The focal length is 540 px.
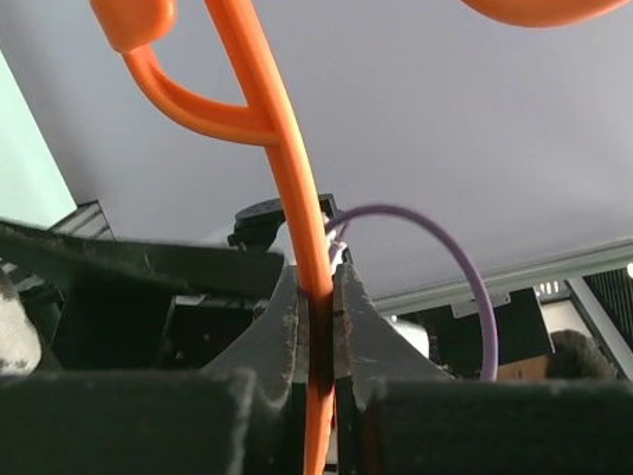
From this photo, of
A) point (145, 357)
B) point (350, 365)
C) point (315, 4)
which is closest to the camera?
point (350, 365)

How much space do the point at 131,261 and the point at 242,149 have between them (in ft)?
2.153

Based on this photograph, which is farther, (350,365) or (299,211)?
(299,211)

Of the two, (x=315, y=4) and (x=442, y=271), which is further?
(x=442, y=271)

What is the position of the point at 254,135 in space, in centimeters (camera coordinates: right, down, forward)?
(-1.2, -1.9, 10.3)

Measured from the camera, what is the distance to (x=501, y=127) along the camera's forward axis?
0.785 metres

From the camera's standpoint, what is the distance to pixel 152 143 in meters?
0.872

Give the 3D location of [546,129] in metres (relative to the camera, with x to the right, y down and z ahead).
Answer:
(0.338, -0.158, 0.779)

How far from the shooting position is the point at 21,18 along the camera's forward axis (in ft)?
2.661

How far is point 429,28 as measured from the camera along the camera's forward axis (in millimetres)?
742

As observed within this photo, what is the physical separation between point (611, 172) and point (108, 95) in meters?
0.780

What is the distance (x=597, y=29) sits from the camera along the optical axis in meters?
0.715

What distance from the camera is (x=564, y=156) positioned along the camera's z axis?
0.791 meters

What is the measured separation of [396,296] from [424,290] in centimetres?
4.7

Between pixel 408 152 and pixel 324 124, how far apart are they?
13.6cm

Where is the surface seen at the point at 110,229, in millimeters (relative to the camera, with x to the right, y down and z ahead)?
(-360, -14, 956)

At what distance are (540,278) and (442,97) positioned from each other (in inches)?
12.72

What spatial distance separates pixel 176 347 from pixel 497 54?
669 mm

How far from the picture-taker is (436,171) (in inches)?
32.52

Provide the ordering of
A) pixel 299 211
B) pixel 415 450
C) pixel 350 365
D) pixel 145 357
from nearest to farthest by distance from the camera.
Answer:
1. pixel 415 450
2. pixel 350 365
3. pixel 299 211
4. pixel 145 357

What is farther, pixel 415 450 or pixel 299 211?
pixel 299 211

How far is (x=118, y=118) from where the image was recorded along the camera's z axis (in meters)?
0.861

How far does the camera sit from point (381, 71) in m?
0.775
